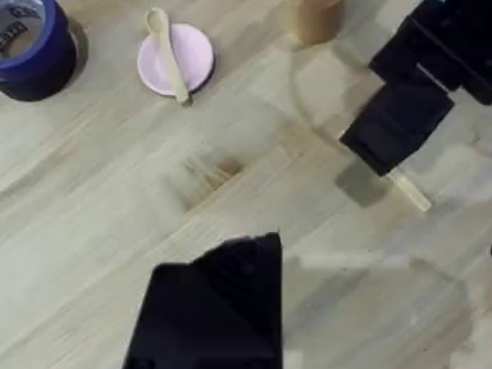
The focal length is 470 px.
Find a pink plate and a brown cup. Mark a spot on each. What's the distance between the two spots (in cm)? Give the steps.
Pink plate: pixel (182, 57), depth ≈ 48.7 cm
Brown cup: pixel (317, 5), depth ≈ 43.1 cm
Gap across the image ≈ 13.9 cm
Depth gap = 48.7 - 43.1 = 5.6 cm
Distance = √(gap across the image² + depth gap²) = √(13.9² + 5.6²) = 15.0 cm
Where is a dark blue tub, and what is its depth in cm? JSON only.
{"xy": [10, 33], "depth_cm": 49.7}
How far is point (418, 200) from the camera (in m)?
0.45
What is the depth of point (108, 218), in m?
0.46
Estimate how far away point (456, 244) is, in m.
0.44
